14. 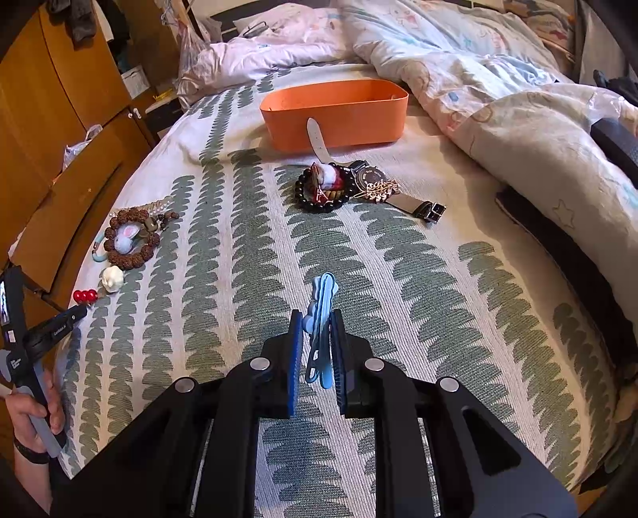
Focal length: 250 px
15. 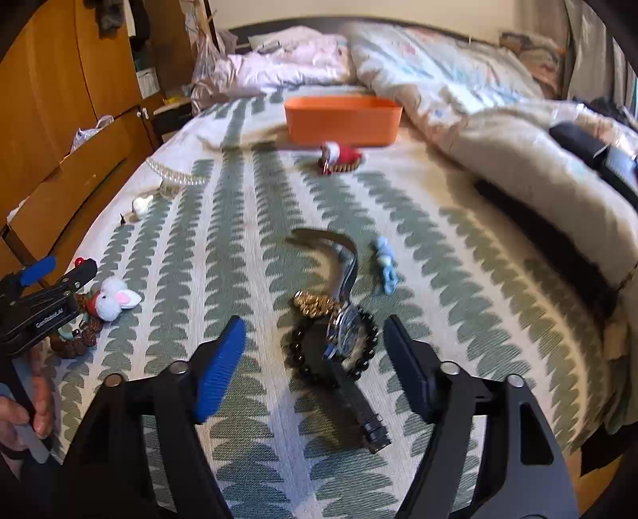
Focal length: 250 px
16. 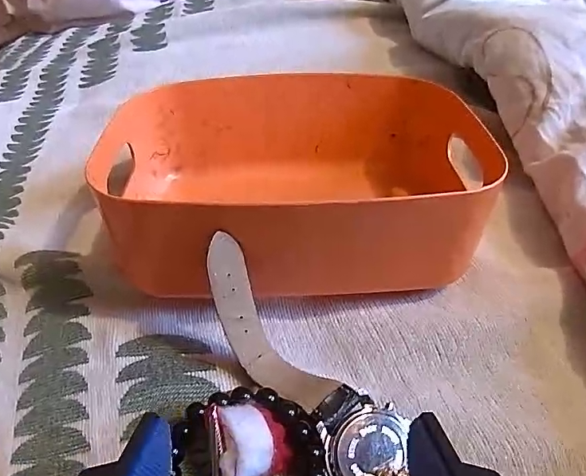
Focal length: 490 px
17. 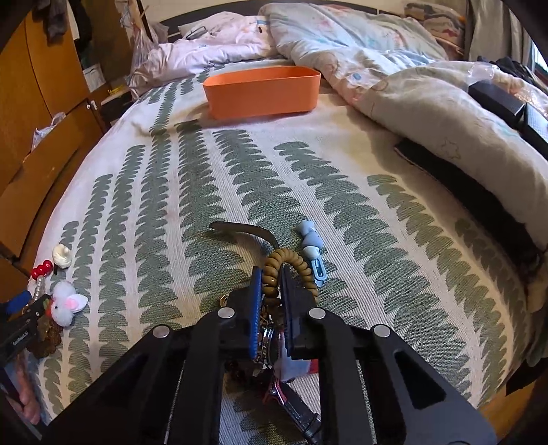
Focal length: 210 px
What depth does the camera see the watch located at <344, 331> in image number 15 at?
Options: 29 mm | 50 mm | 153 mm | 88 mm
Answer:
153 mm
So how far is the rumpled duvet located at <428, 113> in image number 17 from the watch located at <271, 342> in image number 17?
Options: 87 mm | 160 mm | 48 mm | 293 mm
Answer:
293 mm
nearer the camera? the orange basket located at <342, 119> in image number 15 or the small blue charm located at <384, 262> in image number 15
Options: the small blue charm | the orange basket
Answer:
the small blue charm
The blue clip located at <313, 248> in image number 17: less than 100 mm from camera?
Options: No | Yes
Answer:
No
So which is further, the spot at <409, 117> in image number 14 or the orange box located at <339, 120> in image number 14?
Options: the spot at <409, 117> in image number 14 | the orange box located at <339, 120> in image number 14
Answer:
the spot at <409, 117> in image number 14
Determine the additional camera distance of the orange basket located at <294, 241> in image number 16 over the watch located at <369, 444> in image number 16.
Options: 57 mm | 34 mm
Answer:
34 mm
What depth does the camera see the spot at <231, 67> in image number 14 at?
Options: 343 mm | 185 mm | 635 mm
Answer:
635 mm
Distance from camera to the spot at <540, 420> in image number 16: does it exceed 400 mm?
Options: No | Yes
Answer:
No
